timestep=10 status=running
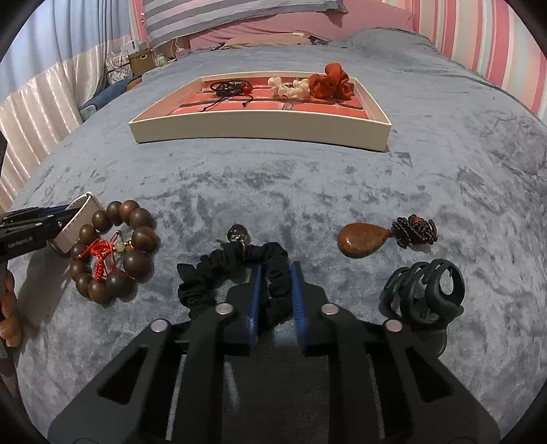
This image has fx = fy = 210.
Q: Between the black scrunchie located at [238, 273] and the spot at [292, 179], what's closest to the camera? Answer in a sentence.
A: The closer one is the black scrunchie located at [238, 273].
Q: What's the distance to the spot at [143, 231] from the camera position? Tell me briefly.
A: 12.7 centimeters, roughly.
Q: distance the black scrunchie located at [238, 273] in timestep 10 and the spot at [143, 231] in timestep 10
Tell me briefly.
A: About 7.4 centimeters apart.
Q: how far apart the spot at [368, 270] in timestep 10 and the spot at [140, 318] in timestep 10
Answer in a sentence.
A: My estimate is 15.0 centimeters.
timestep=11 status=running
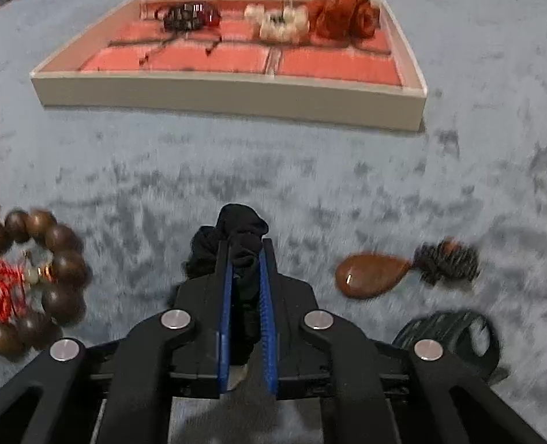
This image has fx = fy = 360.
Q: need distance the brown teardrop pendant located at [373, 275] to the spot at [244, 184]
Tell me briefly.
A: approx 9.1 centimeters
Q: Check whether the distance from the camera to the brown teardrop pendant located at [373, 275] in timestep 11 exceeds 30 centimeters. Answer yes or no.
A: no
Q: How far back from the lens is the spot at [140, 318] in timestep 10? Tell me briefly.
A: 10.4 centimeters.
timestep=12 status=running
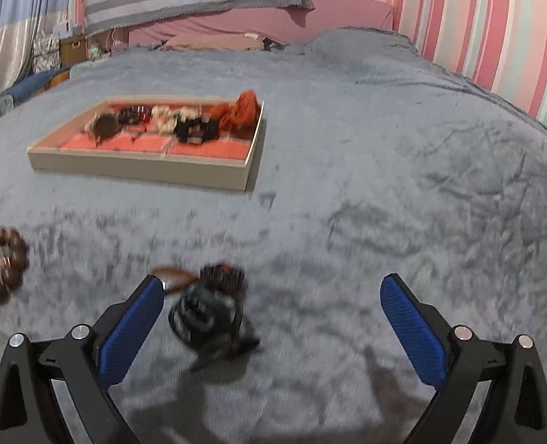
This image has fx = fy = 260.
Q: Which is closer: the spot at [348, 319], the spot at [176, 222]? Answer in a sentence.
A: The closer one is the spot at [348, 319].
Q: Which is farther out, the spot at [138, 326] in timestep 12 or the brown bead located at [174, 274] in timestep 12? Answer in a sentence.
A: That would be the brown bead located at [174, 274] in timestep 12.
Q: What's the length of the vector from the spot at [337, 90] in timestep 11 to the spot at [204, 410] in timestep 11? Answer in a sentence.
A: The distance is about 20.1 centimeters.
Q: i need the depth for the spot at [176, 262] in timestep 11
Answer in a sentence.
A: I'd say 17.7 centimeters.
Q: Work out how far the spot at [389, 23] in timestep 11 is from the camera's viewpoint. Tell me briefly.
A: Depth: 32.4 centimeters.
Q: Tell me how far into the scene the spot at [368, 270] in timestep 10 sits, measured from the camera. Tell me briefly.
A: Around 12.4 centimeters.
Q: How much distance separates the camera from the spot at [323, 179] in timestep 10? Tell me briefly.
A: Somewhere near 17.5 centimeters.
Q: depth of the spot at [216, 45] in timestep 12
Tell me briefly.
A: Depth: 135.3 centimeters.
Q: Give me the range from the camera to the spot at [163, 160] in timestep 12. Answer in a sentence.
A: It's roughly 24.9 centimeters from the lens.
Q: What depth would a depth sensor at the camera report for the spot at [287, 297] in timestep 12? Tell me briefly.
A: Estimated at 18.9 centimeters.
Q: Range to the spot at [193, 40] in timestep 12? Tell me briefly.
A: Maybe 137.4 centimeters.
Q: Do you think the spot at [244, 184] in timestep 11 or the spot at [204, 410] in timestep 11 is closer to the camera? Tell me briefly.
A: The spot at [204, 410] in timestep 11, it seems.
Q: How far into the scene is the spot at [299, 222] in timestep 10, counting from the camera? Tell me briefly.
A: 14.7 centimeters from the camera.
